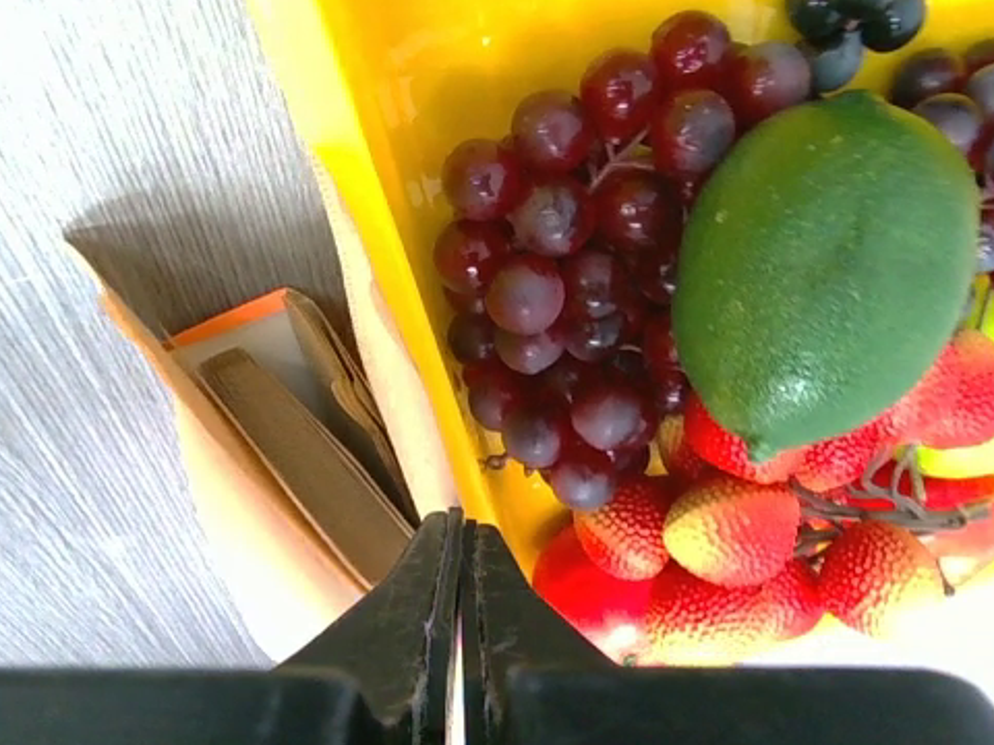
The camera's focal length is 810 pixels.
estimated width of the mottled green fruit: 77 mm.
